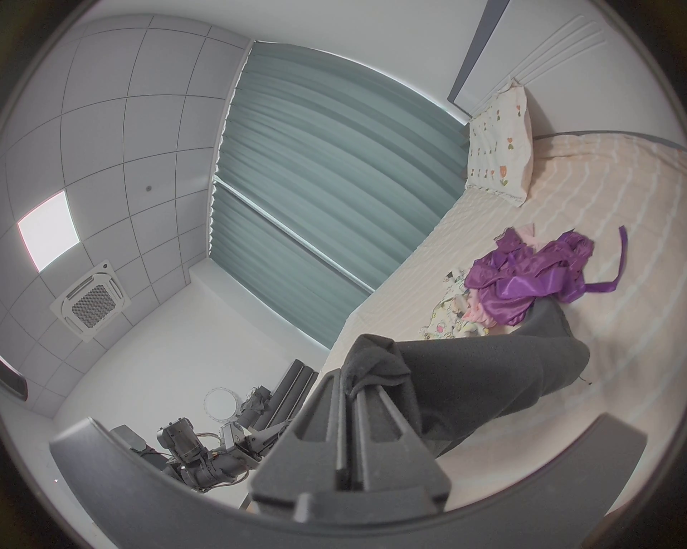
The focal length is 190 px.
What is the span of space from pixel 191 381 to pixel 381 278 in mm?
3033

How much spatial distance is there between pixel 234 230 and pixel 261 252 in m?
0.54

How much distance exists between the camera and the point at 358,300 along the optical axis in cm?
227.3

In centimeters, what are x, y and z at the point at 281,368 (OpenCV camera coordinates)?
(-99.4, 151.9, 273.5)

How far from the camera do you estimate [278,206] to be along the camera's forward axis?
1.96 m

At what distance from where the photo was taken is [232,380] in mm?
2292

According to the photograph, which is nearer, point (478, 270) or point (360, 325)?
point (478, 270)

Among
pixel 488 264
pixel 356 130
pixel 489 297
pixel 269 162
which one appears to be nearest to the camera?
pixel 489 297

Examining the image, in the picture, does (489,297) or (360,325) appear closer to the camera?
(489,297)

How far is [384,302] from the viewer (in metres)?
1.23

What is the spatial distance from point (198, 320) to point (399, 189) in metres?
3.41

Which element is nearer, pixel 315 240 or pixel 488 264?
pixel 488 264

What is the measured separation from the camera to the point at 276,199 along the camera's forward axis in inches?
75.77

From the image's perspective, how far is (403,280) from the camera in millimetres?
1186

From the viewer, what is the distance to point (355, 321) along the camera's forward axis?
5.325ft

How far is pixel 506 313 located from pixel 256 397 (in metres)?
2.77

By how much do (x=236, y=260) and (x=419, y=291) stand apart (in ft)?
9.28

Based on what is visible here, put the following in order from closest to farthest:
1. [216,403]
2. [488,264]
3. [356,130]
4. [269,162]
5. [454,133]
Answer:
1. [488,264]
2. [454,133]
3. [356,130]
4. [269,162]
5. [216,403]

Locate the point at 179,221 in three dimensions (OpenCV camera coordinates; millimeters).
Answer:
(-2223, -727, 1955)

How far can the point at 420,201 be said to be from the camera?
1463 mm

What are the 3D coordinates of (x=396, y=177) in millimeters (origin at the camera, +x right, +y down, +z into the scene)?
(449, -823, 1427)

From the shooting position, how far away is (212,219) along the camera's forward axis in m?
2.47

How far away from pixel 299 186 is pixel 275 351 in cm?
250.1
